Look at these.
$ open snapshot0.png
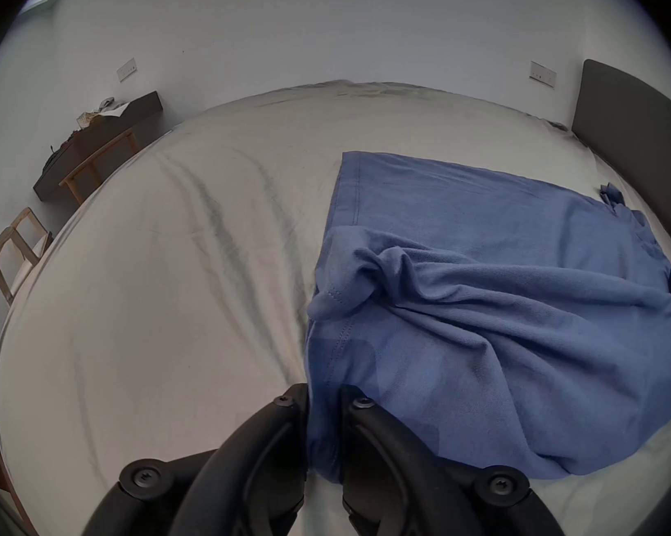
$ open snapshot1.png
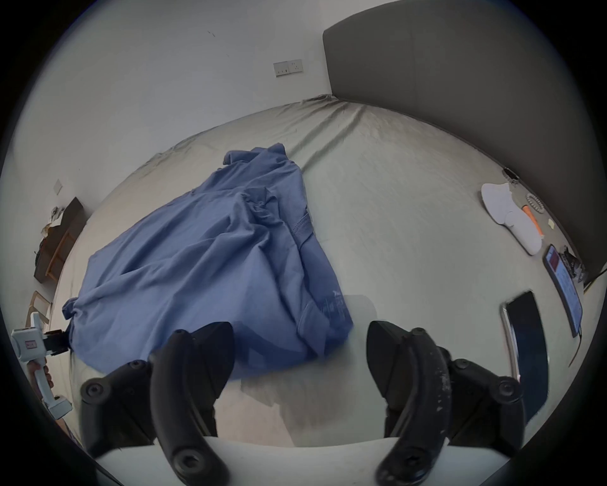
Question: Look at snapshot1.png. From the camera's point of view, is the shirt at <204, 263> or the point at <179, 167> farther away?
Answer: The point at <179, 167>

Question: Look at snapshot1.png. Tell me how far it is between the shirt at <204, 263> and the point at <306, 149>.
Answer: 11.7 inches

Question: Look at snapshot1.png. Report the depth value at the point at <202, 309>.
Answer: 6.5 inches

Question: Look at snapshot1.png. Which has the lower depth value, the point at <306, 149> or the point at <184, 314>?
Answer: The point at <184, 314>

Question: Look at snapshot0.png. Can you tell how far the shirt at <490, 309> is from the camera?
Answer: 4.7 inches

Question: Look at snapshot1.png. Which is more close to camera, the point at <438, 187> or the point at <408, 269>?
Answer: The point at <408, 269>

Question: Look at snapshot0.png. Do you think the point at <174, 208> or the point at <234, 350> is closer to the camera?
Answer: The point at <234, 350>

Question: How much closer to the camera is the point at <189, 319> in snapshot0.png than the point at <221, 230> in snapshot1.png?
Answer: 3.7 inches

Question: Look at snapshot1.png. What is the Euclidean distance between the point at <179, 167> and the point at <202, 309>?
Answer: 22.8 inches

